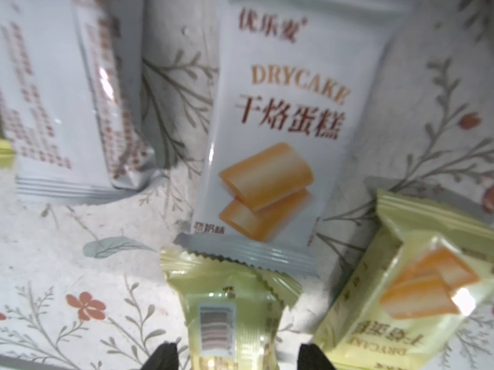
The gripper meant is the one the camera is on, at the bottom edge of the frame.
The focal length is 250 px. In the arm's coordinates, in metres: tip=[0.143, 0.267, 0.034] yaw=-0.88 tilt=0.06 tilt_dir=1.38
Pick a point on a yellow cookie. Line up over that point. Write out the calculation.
Yellow cookie: pixel (230, 304)
Going straight down, the gripper lands at: (242, 344)
Gap right in the image ~ -0.005 m
Gap up in the image ~ 0.018 m
Image right, in the arm's axes = (cos(yaw), sin(yaw)) = (cos(-0.88), sin(-0.88)) = (0.637, -0.771)
Image up, in the arm's axes = (-sin(yaw), cos(yaw)) = (0.771, 0.637)
Move = gap right * image right + gap up * image up = -0.005 * (0.637, -0.771) + 0.018 * (0.771, 0.637) = (0.011, 0.015) m
Goal = tip + move = (0.143, 0.267) + (0.011, 0.015) = (0.154, 0.282) m
Length of the move = sqrt(0.011**2 + 0.015**2) = 0.019 m
Lined up before the move (within 0.02 m)? 0.019 < 0.02, so yes
